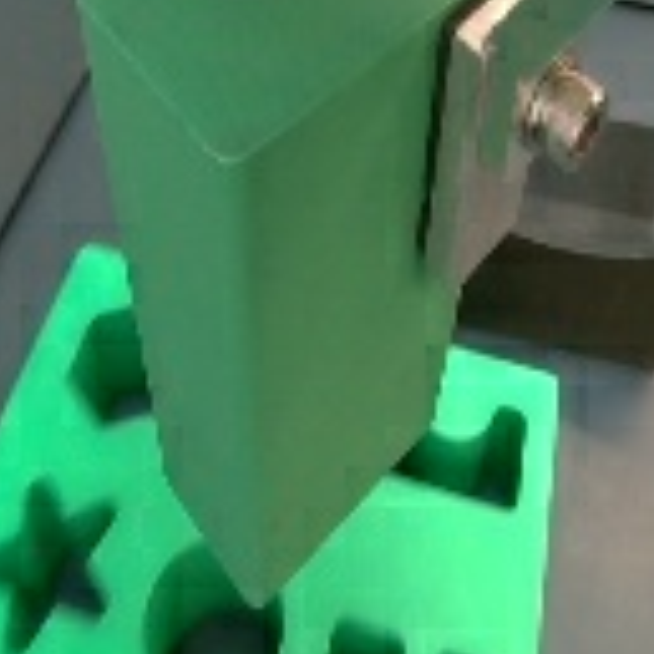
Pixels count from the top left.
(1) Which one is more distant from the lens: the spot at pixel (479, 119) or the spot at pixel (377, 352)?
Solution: the spot at pixel (377, 352)
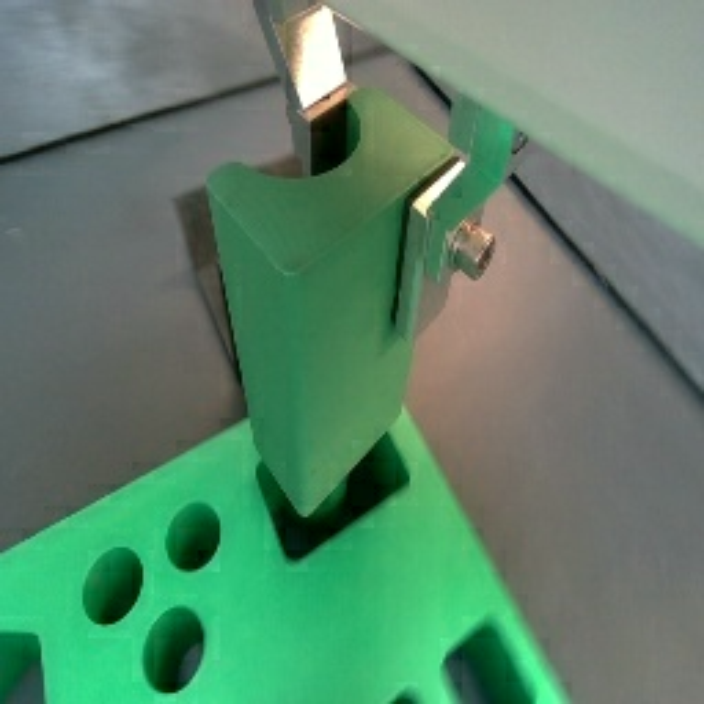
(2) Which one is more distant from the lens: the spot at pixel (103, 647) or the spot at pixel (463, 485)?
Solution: the spot at pixel (463, 485)
